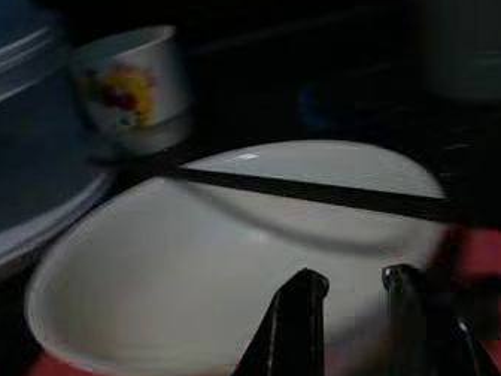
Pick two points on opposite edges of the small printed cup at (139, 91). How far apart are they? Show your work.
Actual size ≈ 8.1 cm
Edge pixels: (83, 105), (185, 81)
Size in pixels = √((185 - 83)² + (105 - 81)²) = 105 px
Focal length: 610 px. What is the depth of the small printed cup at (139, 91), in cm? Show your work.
Depth = focal length × actual size / size in pixels = 610 × 8.1 / 105 = 47.1 cm
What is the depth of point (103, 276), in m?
0.267
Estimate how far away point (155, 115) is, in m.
0.479
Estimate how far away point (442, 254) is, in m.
0.276
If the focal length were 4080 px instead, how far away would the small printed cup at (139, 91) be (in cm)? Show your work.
Depth = focal length × actual size / size in pixels = 4080 × 8.1 / 105 = 314.7 cm
